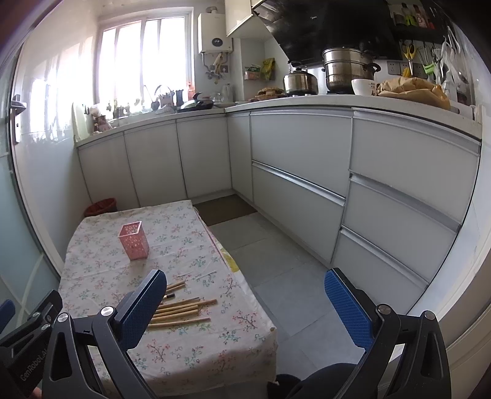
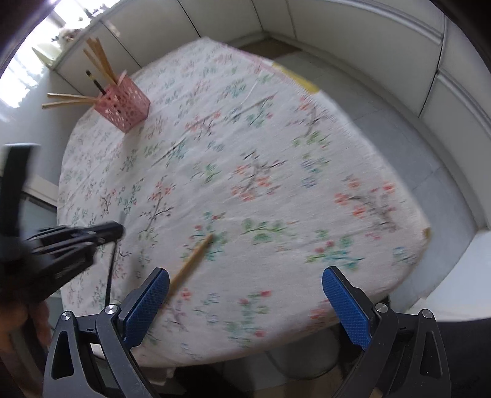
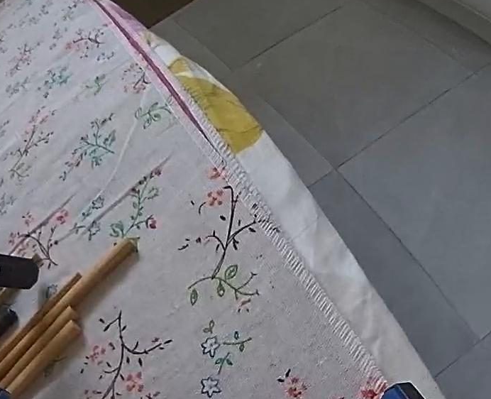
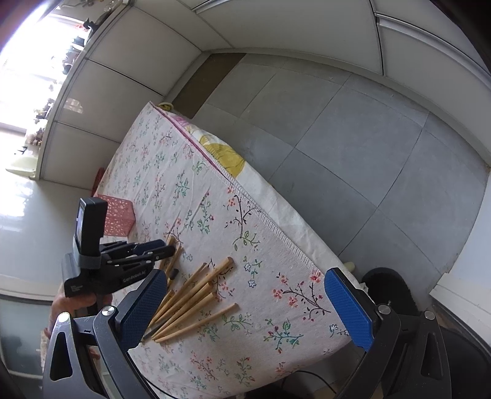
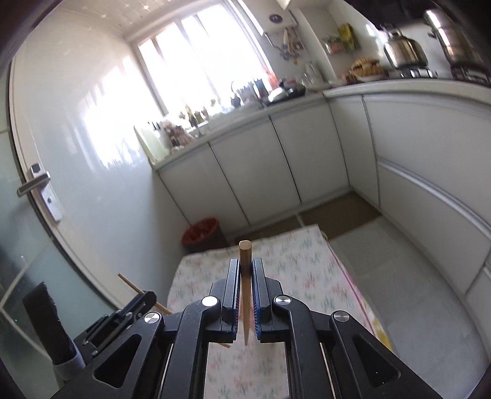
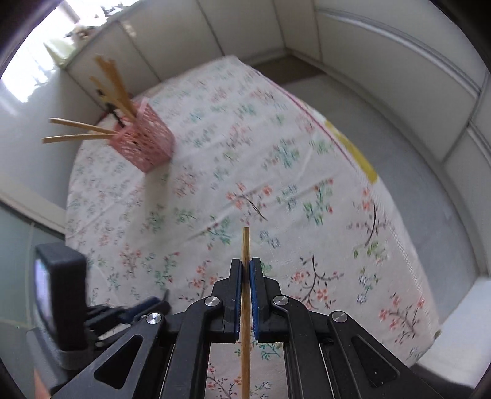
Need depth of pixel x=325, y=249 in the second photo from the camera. 0.133 meters
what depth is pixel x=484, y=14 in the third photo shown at 0.562 meters
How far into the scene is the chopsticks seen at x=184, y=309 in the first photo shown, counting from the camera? 0.380 meters
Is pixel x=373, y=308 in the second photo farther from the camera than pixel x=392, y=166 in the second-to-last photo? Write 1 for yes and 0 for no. 0
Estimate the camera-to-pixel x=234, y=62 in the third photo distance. 0.793 meters
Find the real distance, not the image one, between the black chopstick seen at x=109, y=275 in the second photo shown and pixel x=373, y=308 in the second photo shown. 0.281 meters
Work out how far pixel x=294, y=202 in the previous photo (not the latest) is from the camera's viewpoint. 1.303 meters
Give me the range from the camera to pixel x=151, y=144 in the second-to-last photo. 1.116 meters
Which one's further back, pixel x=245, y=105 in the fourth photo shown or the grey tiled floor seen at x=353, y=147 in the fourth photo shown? pixel x=245, y=105 in the fourth photo shown
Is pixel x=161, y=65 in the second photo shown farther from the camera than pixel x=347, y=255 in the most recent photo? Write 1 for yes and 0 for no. 1
